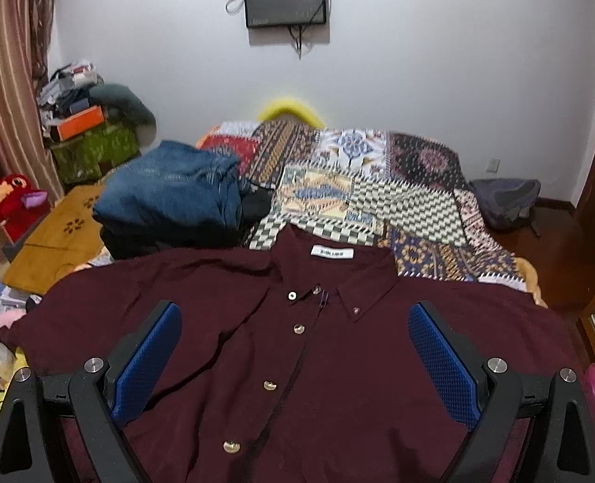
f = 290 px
Prompt: depth of the surface at (330, 0)
Report lengths in inches.
Response: 40.2 inches

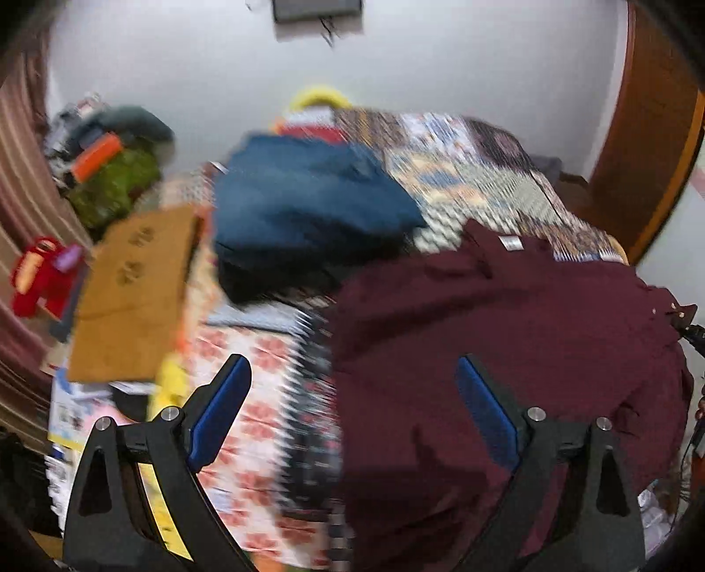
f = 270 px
Prompt: depth of the surface at (228, 127)
Report lengths in inches.
Response: 45.9 inches

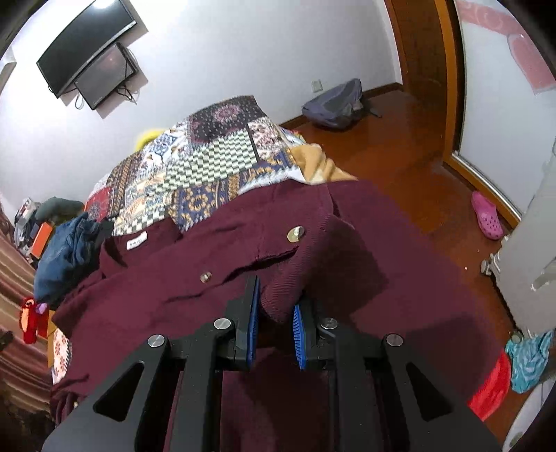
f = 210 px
Prompt: depth of the surface at (313, 109)
Report lengths in inches.
Response: 47.3 inches

